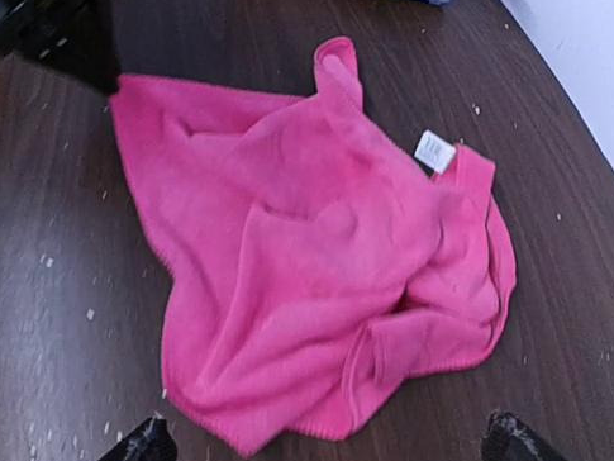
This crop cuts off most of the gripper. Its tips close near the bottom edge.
(1) Is the small white label at x=434, y=152 on the left or right of the gripper as seen in the photo? Reply in plain English.
Solution: I'm going with right.
(2) How much further along its pointing direction must the tool tip go to reach the level of the small white label at x=434, y=152? Reply in plain English.
Solution: I'd say 11.4 inches.
(3) Euclidean distance, fingertips → the pink towel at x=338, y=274? Reply in plain English.
Solution: Distance is 6.9 inches.
